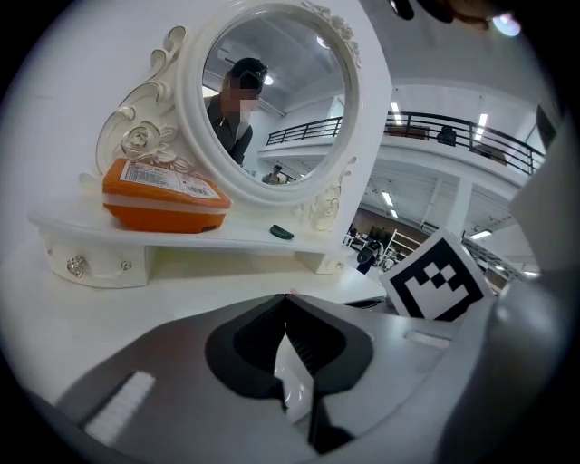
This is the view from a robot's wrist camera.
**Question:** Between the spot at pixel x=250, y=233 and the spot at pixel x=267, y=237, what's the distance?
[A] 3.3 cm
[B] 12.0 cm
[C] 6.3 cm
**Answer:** [A]

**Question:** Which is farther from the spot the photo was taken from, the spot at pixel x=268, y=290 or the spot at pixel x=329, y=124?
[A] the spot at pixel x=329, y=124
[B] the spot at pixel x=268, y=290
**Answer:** [A]

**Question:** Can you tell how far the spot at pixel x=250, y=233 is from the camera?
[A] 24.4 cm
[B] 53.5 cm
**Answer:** [A]

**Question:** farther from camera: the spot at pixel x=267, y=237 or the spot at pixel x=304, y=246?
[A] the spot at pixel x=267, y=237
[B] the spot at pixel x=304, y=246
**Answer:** [B]

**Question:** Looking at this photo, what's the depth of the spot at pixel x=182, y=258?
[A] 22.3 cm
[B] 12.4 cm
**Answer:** [A]

